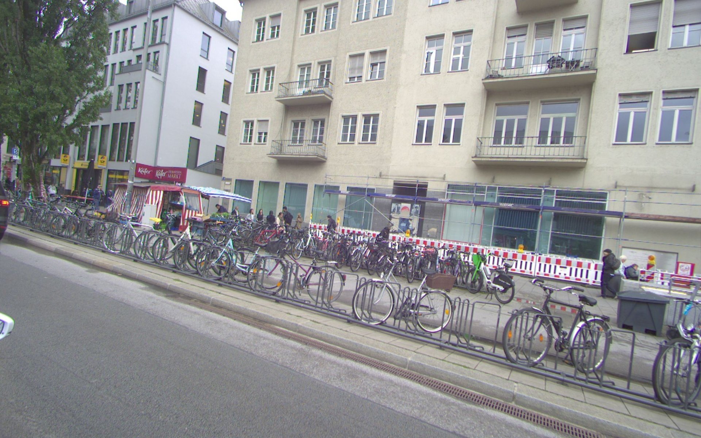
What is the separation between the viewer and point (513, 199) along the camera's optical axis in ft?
59.3

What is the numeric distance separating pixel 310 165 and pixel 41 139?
1647cm

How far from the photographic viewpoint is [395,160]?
21.6m

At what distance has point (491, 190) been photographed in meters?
18.8

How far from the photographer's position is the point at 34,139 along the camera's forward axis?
22.9m

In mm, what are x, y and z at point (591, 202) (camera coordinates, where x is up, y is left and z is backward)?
(1151, -10901, -16402)

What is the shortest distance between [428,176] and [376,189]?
10.7ft

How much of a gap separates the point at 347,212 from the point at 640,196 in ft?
49.3

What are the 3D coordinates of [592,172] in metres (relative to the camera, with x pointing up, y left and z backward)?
(2.48, -11.08, -16.60)

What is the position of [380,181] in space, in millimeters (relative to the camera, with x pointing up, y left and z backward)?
(2770, -1717, -22085)

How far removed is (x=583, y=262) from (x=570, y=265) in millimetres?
510

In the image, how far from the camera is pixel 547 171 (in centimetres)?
1752

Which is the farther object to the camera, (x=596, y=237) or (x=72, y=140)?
(x=72, y=140)

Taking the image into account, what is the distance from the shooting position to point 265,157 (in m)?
27.0

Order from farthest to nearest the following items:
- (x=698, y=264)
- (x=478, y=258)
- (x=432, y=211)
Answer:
(x=432, y=211)
(x=698, y=264)
(x=478, y=258)

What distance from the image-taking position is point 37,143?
2302 centimetres

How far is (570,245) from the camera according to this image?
16.7 m

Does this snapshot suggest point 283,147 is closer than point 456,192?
No

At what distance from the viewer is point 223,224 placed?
15672 mm

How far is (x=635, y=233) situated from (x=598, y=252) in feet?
5.32

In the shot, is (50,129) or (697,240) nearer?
(697,240)

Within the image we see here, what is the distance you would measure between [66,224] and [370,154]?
626 inches

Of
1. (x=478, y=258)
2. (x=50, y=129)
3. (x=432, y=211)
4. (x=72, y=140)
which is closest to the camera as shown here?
(x=478, y=258)
